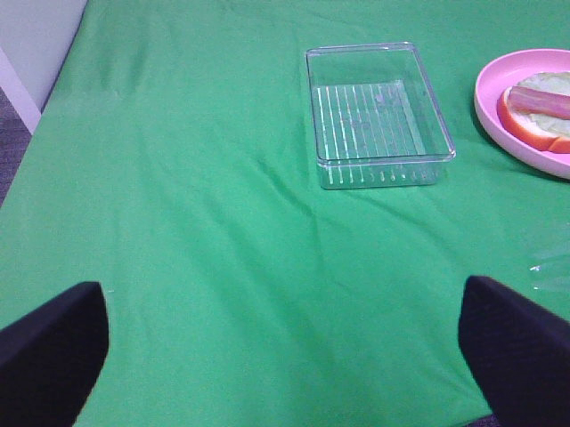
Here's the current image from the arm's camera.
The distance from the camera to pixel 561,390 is 8.2 cm.
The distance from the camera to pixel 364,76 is 56.4 cm.
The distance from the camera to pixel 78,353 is 10.4 cm.
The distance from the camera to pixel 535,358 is 9.0 cm.
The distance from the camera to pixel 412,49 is 53.0 cm.
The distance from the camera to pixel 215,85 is 57.0 cm.
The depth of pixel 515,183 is 45.6 cm.
